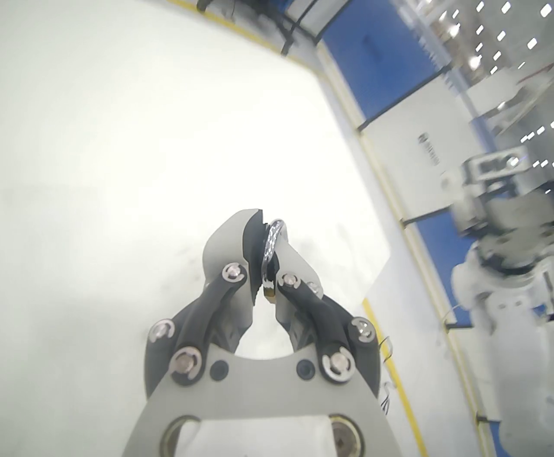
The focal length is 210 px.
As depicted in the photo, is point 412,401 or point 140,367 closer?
point 140,367

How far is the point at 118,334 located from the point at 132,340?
0.040 feet

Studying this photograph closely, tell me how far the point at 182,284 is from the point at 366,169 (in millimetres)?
2919

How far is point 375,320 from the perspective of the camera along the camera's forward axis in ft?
5.414

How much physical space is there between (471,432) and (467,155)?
359.8 centimetres

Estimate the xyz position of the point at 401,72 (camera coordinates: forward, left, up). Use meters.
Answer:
(2.361, -1.599, 1.878)

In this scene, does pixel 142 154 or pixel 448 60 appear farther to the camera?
pixel 448 60

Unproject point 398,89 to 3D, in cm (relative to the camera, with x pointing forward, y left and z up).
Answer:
(243.8, -159.5, 170.9)

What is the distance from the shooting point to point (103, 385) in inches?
5.64

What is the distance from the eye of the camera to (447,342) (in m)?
2.646

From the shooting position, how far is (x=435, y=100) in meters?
2.227

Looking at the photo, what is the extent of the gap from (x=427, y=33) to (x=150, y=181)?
343.6 cm

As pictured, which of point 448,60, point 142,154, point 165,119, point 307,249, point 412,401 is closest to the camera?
point 142,154

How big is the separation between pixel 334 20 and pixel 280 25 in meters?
1.360

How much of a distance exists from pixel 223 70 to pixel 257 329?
40.7 cm

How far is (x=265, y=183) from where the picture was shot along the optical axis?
0.327 meters

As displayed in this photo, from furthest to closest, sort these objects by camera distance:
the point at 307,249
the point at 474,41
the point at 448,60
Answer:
the point at 474,41
the point at 448,60
the point at 307,249

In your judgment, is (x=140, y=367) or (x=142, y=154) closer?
(x=140, y=367)

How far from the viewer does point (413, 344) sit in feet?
6.394

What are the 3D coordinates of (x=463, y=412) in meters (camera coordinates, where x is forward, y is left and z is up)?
(2.328, -2.508, -2.367)

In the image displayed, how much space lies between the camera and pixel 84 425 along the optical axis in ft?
0.421

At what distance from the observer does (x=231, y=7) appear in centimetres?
187.1

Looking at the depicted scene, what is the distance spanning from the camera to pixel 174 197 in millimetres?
222
